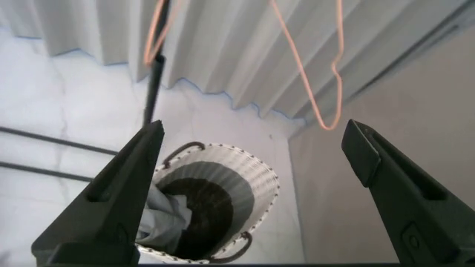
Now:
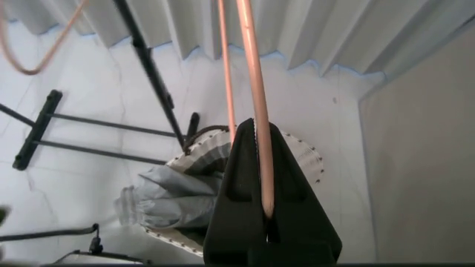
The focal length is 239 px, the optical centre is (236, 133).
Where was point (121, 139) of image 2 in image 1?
[59, 156]
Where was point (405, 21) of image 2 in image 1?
[324, 82]
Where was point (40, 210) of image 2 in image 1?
out of view
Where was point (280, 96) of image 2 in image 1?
[227, 129]
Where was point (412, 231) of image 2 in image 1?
[333, 242]
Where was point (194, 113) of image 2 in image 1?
hidden
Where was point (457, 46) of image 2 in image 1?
[357, 104]
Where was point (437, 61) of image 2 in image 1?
[345, 113]
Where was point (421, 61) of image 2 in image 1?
[335, 112]
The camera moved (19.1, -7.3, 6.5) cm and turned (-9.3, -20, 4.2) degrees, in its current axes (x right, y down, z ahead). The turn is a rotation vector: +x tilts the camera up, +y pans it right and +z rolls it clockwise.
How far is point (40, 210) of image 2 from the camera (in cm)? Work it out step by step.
In image 1: out of view, so can't triangulate
Estimated depth ≈ 101.3 cm
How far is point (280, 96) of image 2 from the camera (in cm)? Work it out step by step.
In image 1: (227, 129)
Lens distortion: small
With the camera's turn undone = (227, 129) rotated by (9.3, 20, -4.2) degrees = (312, 86)
Parallax in x = 312 - 280 = 32 px
Pixels from centre = 312 - 236 = 76 px
Depth = (focal length * move right - pixels from centre * move ahead) / parallax = (239 * 19.1 - 76 * 6.5) / 32 = (4564.9 - 494) / 32 = 4070.9 / 32 = 127.2 cm
